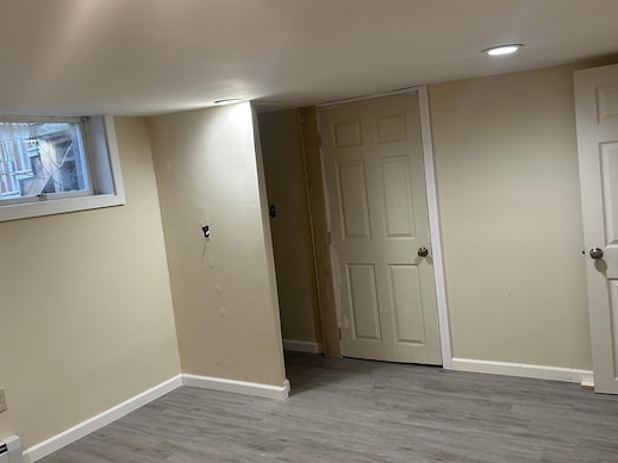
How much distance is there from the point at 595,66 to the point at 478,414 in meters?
2.10

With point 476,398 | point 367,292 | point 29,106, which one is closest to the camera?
point 29,106

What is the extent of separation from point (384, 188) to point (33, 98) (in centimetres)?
230

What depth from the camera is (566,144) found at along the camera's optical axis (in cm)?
332

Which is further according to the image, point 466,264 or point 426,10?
point 466,264

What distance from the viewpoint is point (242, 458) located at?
3.04 meters

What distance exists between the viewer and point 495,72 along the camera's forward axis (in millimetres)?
3318

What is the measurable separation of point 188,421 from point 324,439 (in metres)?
0.93

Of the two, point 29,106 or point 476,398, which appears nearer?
point 29,106

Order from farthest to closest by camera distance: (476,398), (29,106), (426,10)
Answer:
1. (476,398)
2. (29,106)
3. (426,10)

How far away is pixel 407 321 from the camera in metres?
4.06

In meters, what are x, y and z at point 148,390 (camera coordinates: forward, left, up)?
(3.91, 1.11, -1.10)

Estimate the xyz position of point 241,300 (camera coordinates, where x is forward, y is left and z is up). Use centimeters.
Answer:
(378, 45, -46)

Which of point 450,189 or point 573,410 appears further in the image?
point 450,189

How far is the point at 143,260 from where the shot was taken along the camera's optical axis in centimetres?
391

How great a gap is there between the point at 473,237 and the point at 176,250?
6.73 ft

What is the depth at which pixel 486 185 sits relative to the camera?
3.60 m

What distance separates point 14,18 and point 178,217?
2.58 metres

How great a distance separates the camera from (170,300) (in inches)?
161

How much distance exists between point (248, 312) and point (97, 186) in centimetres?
131

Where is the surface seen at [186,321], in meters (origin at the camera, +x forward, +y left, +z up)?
(4.07, 0.88, -0.65)

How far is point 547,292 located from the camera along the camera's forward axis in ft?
11.5

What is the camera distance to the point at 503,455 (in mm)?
2773
